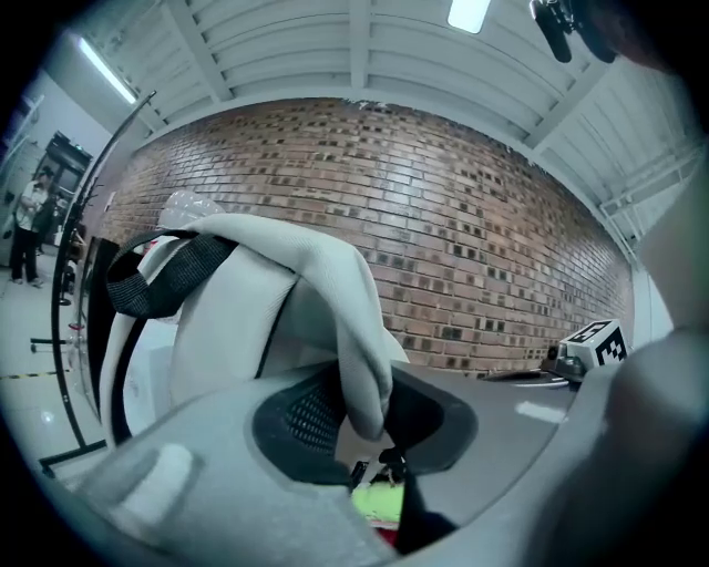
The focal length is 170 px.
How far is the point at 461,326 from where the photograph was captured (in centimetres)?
62.1

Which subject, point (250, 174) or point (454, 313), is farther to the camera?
point (250, 174)

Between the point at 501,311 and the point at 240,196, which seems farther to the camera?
the point at 240,196

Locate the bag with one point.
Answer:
[255, 321]

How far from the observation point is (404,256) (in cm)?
66.2

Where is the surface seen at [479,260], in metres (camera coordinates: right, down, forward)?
(0.559, -0.089, 0.662)

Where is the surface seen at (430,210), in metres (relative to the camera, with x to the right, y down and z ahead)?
(0.336, -0.316, 0.694)

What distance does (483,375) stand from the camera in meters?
0.59

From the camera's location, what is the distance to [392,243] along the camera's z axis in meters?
0.67

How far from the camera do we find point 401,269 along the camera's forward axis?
0.65 meters

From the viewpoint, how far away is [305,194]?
701 mm

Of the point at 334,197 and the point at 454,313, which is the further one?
the point at 334,197

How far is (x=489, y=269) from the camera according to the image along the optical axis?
657mm

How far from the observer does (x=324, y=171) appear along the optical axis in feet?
2.37

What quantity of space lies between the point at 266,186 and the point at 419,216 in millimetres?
748

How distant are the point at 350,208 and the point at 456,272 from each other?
0.54m

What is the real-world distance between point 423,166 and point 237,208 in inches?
38.03

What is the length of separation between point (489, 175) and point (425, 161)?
1.374ft
